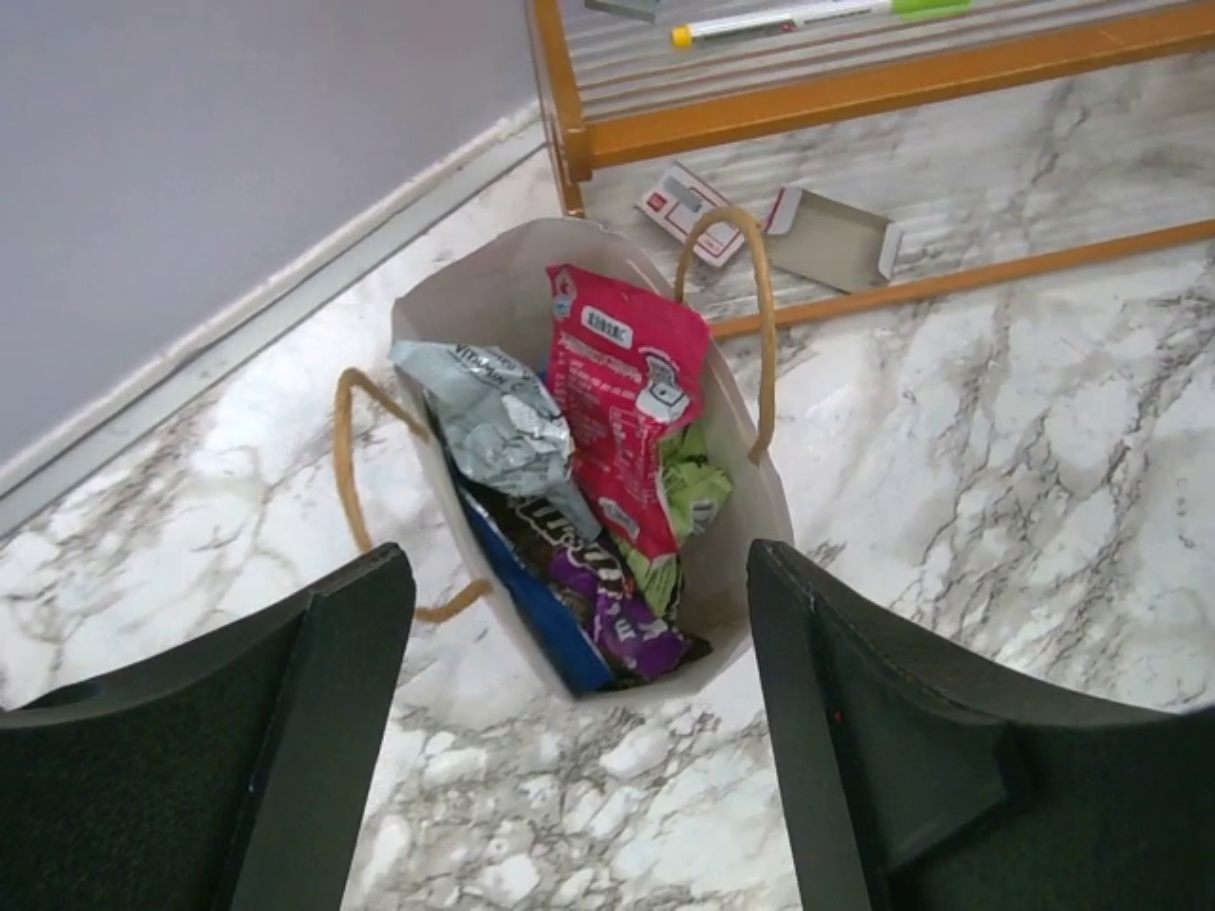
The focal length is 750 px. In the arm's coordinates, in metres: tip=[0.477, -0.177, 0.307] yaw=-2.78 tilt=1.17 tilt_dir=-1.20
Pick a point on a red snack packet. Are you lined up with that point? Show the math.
Red snack packet: pixel (631, 350)
Going straight down, the gripper lands at: (604, 623)
Error right in the image: about 0.011 m
Error up in the image: about 0.090 m
Image right, in the arm's axes = (cos(yaw), sin(yaw)) = (cos(-2.78), sin(-2.78)) = (-0.935, -0.354)
Image up, in the arm's axes = (-sin(yaw), cos(yaw)) = (0.354, -0.935)
Move = error right * image right + error up * image up = 0.011 * (-0.935, -0.354) + 0.090 * (0.354, -0.935) = (0.022, -0.088) m
Target = tip + move = (0.477, -0.177) + (0.022, -0.088) = (0.499, -0.265) m
Length of the move = sqrt(0.022^2 + (-0.088)^2) = 0.091 m
Lined up (within 0.02 m)? 0.091 >= 0.02, so no
